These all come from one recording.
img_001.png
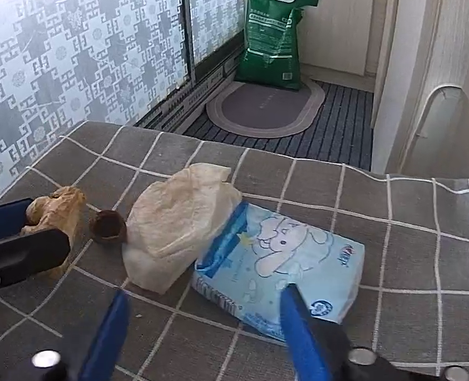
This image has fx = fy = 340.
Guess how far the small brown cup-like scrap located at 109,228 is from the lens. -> 18.5 centimetres
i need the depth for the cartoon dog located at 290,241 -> 16.5 centimetres
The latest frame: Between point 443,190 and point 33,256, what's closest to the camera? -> point 33,256
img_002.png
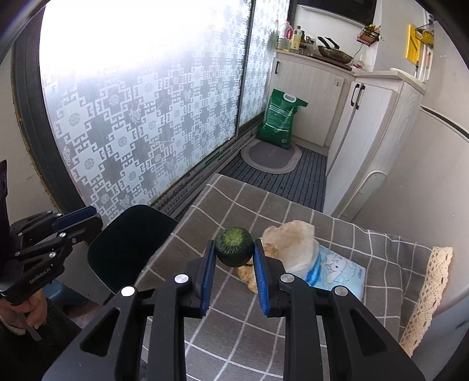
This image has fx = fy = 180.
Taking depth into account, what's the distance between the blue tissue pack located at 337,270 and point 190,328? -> 15.3 centimetres
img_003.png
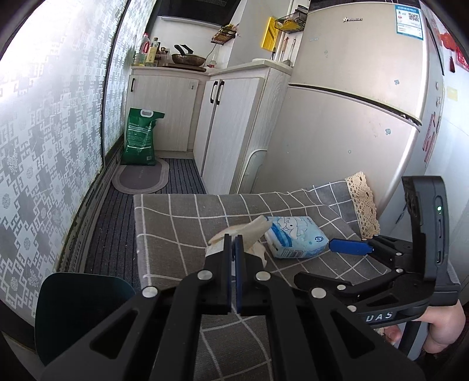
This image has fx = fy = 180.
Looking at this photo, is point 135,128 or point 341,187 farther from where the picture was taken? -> point 135,128
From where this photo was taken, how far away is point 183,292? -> 6.6 centimetres
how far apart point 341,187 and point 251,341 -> 28.0 centimetres
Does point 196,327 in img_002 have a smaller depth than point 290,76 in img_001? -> yes
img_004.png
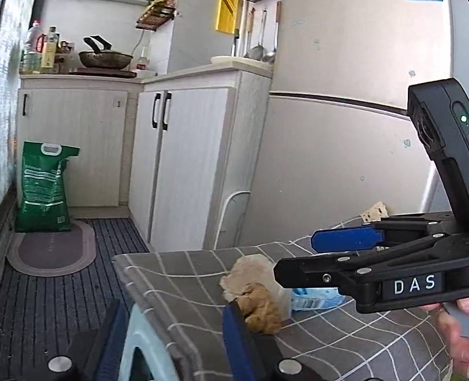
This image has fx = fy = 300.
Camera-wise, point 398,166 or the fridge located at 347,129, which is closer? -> point 398,166
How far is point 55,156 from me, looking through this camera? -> 118.7 centimetres
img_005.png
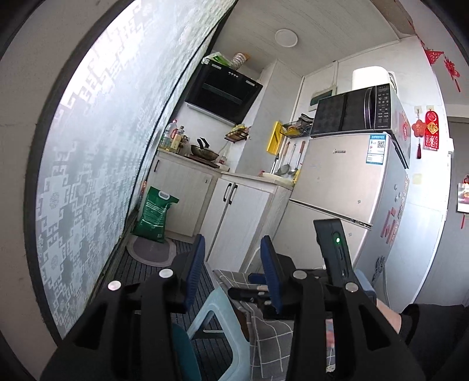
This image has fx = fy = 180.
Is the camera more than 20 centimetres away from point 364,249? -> yes
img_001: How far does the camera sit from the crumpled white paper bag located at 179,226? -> 16.9 centimetres
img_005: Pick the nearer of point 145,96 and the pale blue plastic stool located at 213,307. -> the pale blue plastic stool located at 213,307
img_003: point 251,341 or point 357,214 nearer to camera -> point 251,341
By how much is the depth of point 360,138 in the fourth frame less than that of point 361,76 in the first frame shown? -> 86.6 centimetres
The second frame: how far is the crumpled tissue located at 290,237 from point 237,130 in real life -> 97.1 centimetres
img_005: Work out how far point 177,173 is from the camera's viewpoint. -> 145.3 centimetres
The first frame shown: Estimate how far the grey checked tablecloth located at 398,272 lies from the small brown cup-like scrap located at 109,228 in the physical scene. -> 16.2 centimetres
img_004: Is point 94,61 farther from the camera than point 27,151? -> yes
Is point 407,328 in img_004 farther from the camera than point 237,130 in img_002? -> no
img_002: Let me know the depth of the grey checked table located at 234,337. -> 11.1 centimetres
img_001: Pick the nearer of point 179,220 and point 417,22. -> point 179,220
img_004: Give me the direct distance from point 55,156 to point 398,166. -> 131.8 centimetres
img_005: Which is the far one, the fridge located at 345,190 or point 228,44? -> point 228,44
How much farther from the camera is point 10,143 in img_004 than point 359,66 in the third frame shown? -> 96.0 centimetres
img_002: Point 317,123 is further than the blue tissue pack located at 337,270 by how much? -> 100.8 centimetres
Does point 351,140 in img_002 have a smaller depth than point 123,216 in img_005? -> yes
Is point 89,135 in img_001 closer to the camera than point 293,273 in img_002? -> no
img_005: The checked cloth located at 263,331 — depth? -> 20.3 centimetres
